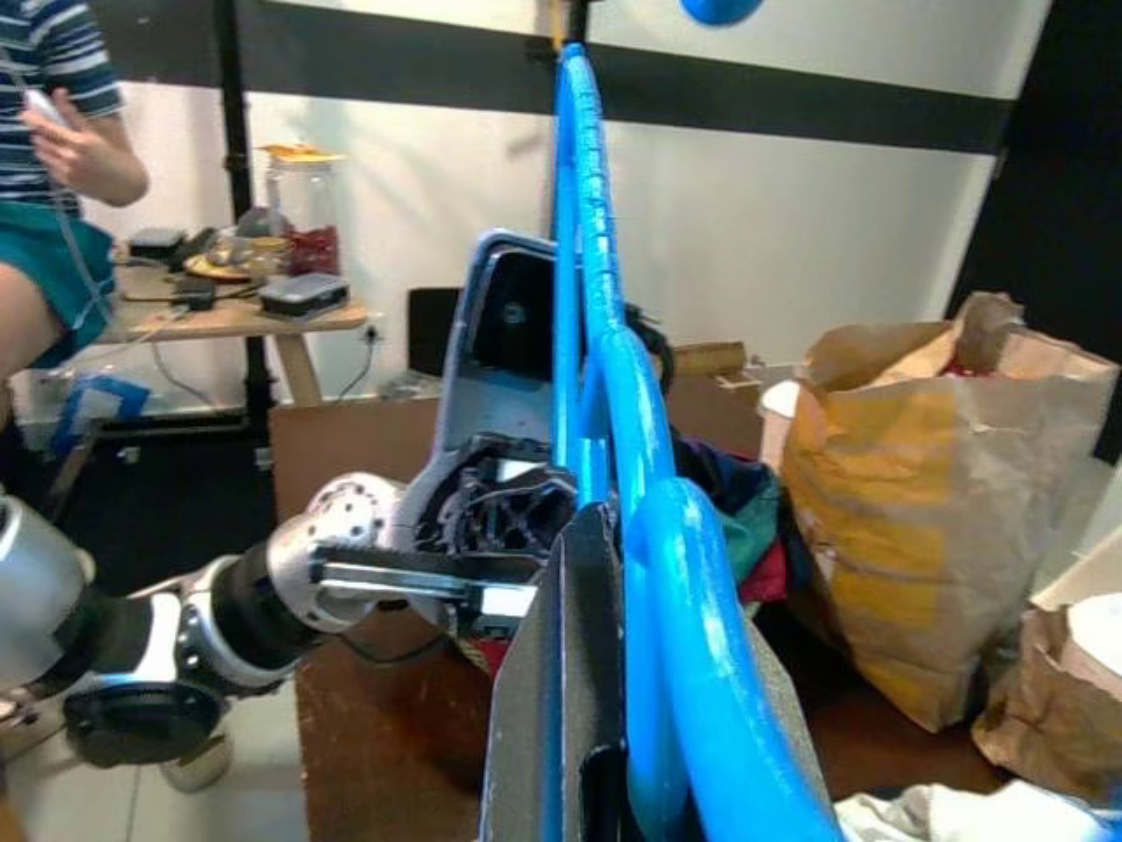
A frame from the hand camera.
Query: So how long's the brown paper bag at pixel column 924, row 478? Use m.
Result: Around 0.301 metres
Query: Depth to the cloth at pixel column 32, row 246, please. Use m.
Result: Around 0.994 metres
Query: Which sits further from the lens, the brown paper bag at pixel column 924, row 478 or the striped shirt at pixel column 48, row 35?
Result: The striped shirt
